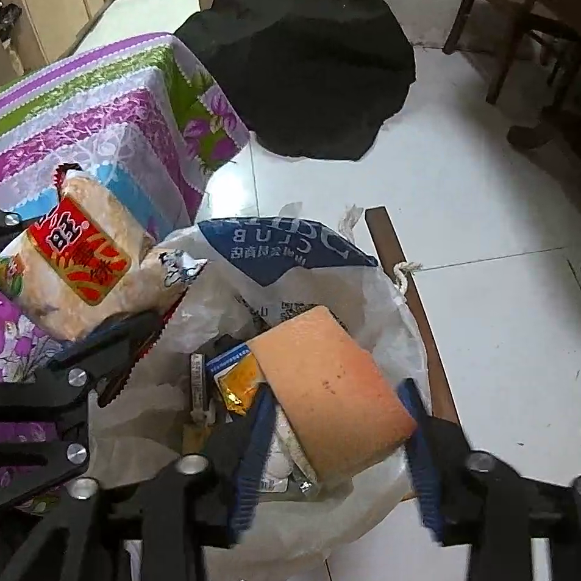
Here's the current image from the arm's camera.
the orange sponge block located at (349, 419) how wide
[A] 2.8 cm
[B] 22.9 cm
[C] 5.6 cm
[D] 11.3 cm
[A] 2.8 cm
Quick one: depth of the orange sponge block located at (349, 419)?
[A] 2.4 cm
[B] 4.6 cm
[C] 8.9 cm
[C] 8.9 cm
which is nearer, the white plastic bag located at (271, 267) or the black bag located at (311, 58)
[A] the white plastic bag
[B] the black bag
[A] the white plastic bag
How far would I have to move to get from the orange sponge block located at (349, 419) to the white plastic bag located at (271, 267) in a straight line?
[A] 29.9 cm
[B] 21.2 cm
[B] 21.2 cm
